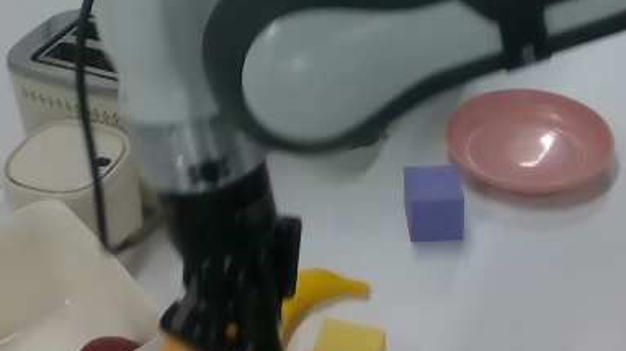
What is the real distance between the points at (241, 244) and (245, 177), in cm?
4.2
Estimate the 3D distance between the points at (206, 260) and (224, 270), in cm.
2.4
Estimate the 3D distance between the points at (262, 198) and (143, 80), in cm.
11.5
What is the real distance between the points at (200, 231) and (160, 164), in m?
0.054
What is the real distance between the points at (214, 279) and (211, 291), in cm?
0.7
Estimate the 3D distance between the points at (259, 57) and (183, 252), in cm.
21.4
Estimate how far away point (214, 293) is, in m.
0.640
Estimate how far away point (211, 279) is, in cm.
63.6
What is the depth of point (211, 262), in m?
0.638
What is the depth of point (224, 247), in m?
0.622
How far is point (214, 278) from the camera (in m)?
0.639
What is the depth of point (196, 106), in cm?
57.6
